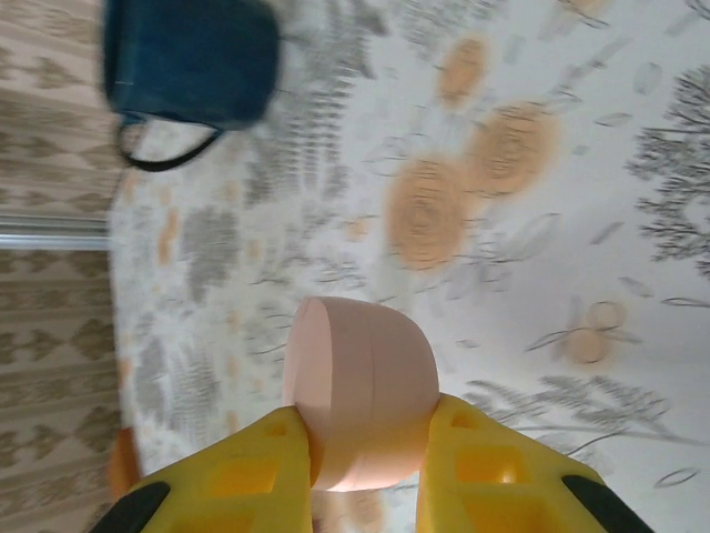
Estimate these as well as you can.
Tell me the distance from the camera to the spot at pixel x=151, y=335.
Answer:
Approximately 500 mm.
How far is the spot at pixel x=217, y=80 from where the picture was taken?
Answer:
Approximately 244 mm.
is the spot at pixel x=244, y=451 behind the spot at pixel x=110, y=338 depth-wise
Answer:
No
